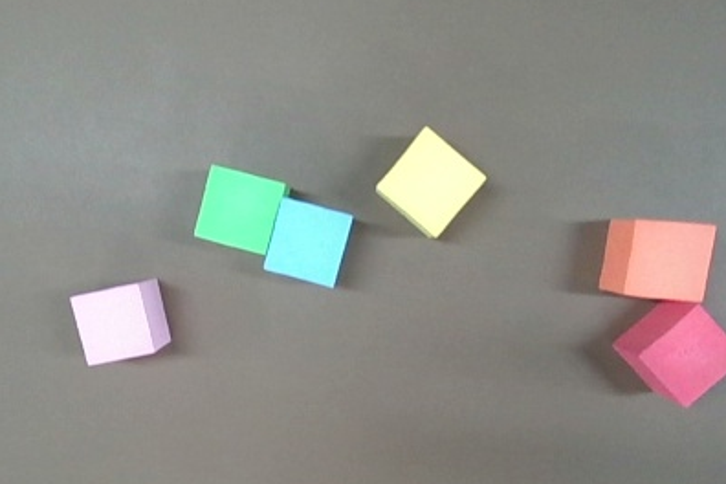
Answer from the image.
In comparison with the orange block at <653, 259>, is the pale pink foam cube at <120, 319> positioned left or right in the photo?
A. left
B. right
A
Does the red block at <679, 351> appear to the left or to the right of the pale pink foam cube at <120, 319> in the frame?
A. right
B. left
A
Is the 5 in finger gap too small to fit the pale pink foam cube at <120, 319>?
A. No
B. Yes
A
